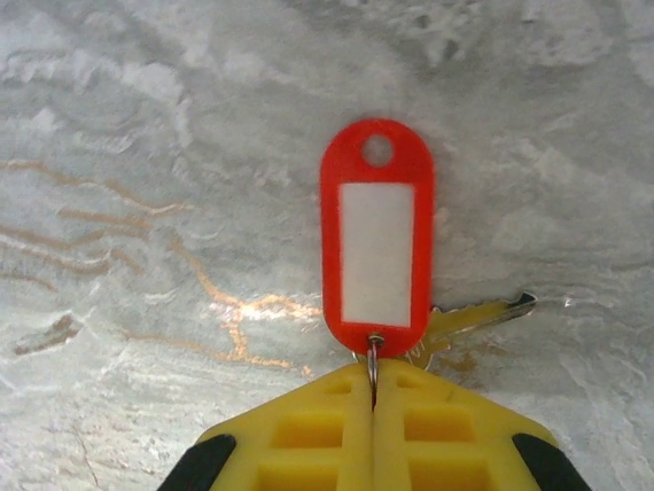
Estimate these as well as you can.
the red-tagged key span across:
2.1 cm.
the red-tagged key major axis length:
4.3 cm.
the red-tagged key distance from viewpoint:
8.5 cm.
